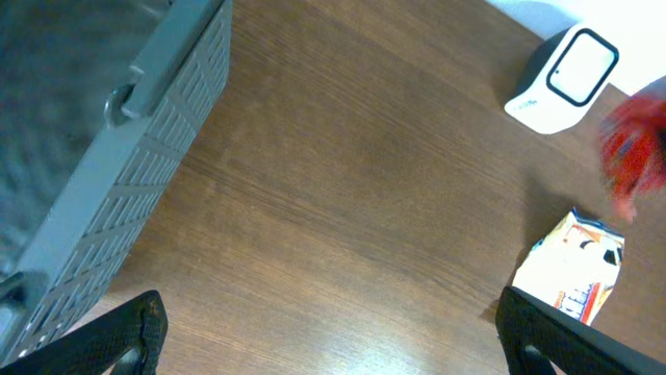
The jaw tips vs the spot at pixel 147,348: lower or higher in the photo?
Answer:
The jaw tips are higher in the photo.
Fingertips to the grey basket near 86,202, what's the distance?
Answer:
It measures 12.3 centimetres.
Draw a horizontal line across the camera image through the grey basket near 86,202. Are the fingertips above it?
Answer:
No.
